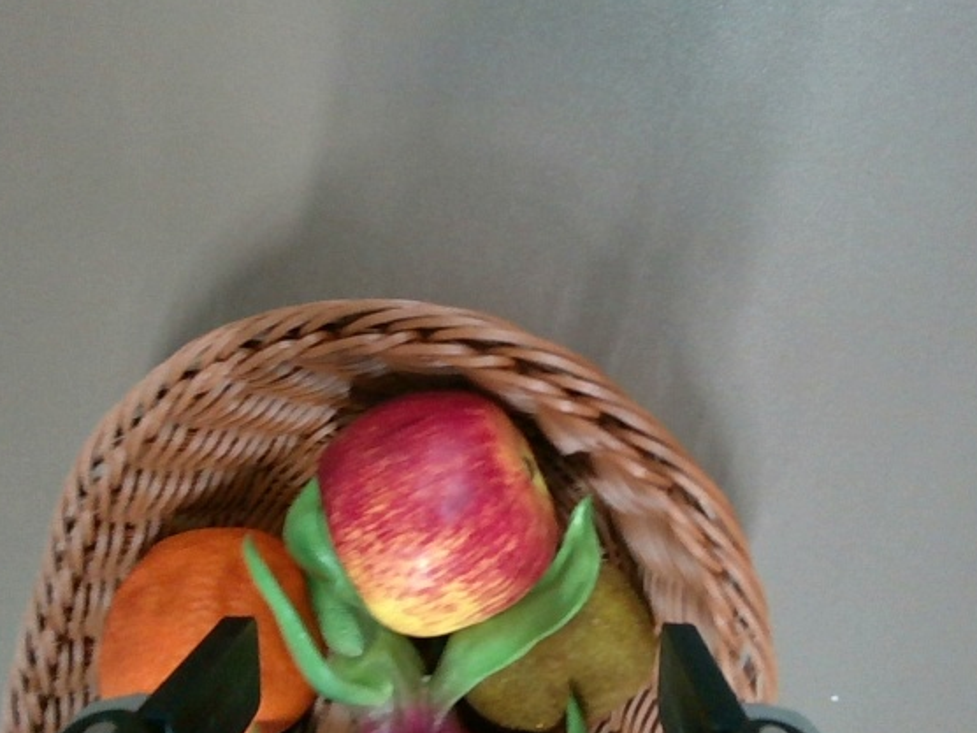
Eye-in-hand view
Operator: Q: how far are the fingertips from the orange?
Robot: approximately 105 mm
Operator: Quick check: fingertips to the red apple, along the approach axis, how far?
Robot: approximately 21 mm
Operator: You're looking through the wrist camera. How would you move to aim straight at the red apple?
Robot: left by 6 mm, then up by 32 mm
